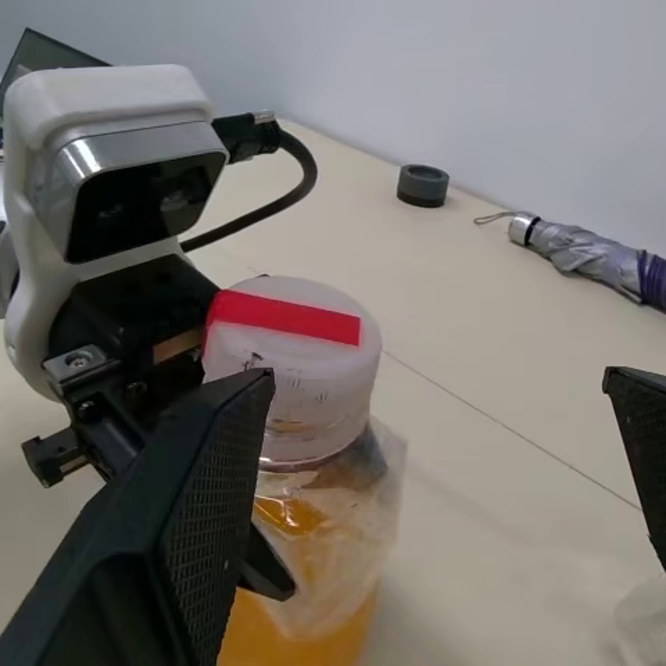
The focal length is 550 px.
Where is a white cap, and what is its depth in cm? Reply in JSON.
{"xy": [325, 378], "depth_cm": 12.6}
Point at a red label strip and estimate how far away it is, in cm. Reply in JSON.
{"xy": [232, 305], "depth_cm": 13.7}
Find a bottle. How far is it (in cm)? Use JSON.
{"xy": [328, 491], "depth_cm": 14.0}
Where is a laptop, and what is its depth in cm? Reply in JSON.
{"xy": [38, 52], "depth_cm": 85.3}
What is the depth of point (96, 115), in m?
0.129
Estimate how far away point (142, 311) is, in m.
0.160
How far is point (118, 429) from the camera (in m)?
0.145
